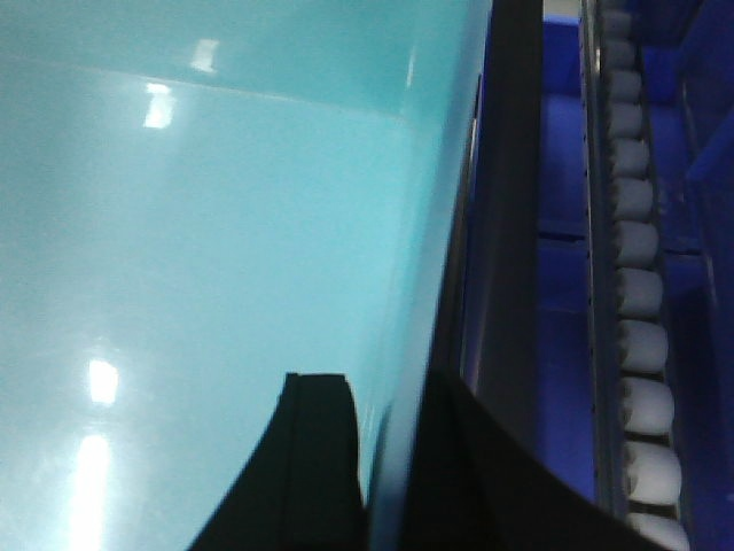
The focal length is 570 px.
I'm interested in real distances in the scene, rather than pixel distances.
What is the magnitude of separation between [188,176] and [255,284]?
0.154ft

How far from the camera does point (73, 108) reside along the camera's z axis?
218mm

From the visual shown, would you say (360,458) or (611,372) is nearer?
(360,458)

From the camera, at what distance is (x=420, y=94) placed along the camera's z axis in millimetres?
205

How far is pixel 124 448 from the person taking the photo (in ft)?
0.635

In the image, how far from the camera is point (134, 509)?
18.9 cm

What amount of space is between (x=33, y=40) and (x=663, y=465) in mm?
350

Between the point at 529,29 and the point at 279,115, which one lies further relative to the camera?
the point at 529,29

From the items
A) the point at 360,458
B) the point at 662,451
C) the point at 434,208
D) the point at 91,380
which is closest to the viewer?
the point at 360,458

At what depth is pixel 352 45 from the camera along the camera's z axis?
0.682ft

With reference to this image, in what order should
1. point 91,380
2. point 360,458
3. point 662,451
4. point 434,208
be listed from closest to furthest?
point 360,458 < point 434,208 < point 91,380 < point 662,451

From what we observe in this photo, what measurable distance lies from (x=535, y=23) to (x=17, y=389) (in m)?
0.387

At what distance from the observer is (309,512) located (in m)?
0.072

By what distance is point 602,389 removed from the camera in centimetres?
32.6

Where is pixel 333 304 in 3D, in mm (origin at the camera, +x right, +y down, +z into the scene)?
(-13, 18, 214)

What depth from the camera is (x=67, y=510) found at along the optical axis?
188mm

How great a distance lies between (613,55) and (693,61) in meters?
0.057

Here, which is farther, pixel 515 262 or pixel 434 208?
pixel 515 262

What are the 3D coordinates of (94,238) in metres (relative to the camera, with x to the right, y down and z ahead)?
(-0.097, -0.007, 0.203)

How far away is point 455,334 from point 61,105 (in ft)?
0.648

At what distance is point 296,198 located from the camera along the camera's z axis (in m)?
0.215

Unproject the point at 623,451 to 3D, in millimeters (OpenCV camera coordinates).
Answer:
(135, 103, 304)

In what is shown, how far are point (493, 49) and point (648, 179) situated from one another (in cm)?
14.1
